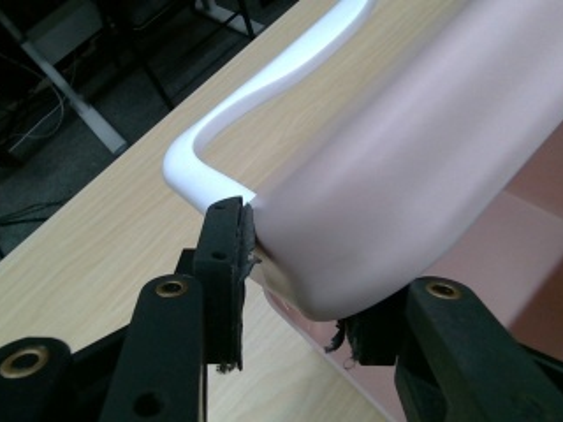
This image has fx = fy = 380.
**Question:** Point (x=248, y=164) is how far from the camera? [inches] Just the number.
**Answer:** 16.8

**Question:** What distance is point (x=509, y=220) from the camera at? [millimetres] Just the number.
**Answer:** 327

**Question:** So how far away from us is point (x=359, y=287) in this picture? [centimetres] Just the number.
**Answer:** 8.3

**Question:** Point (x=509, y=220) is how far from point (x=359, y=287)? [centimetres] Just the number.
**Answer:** 29.8

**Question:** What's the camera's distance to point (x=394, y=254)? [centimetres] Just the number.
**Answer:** 8.3

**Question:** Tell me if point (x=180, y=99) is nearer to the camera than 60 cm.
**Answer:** Nope

